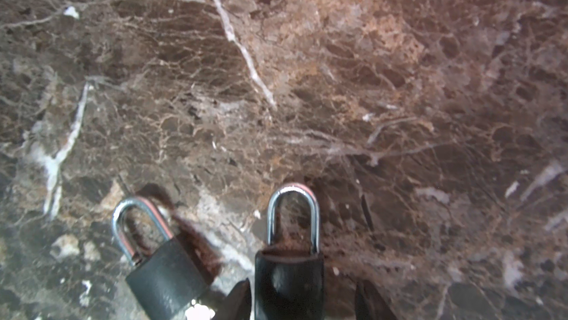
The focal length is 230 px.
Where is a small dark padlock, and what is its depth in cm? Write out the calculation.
Position in the image: (289, 271)
Opposite edges: (256, 254), (322, 254)
Span in pixels = 322 − 256 = 66 px
Physical span ≈ 3.0 cm
Depth = focal length × physical span / span in pixels = 230 × 3.0 / 66 = 10.5 cm
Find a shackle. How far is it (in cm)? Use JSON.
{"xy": [293, 187], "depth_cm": 10.9}
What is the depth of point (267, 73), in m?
0.117
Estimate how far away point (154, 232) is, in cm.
11.8
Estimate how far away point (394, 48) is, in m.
0.112
